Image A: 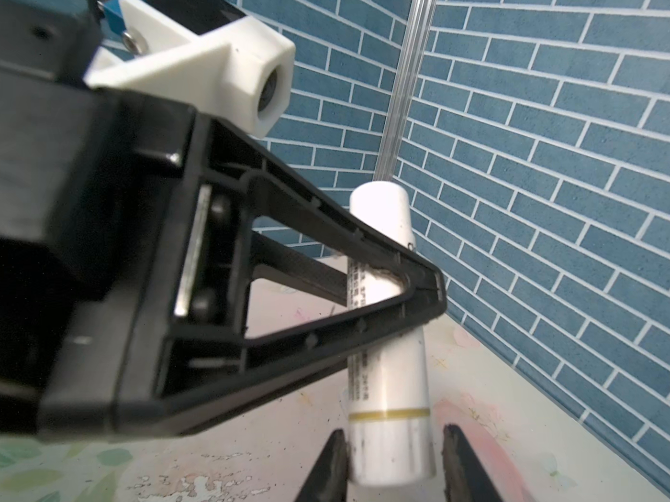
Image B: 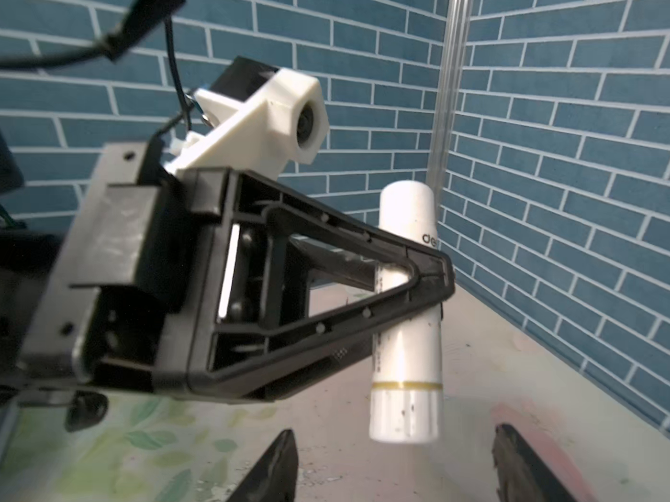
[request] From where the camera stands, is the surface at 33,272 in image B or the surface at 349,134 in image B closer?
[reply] the surface at 33,272 in image B
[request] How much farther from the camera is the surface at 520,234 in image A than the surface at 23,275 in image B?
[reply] 0.396 m
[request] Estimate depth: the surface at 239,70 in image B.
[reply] 0.169 m
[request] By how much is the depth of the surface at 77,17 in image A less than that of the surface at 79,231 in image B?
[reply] 0.024 m
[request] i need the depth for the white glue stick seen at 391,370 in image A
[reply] 0.090 m
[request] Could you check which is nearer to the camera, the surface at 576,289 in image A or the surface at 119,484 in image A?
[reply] the surface at 119,484 in image A
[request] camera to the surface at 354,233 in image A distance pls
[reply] 0.097 m
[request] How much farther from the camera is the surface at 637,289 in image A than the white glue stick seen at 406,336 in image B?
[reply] 0.274 m
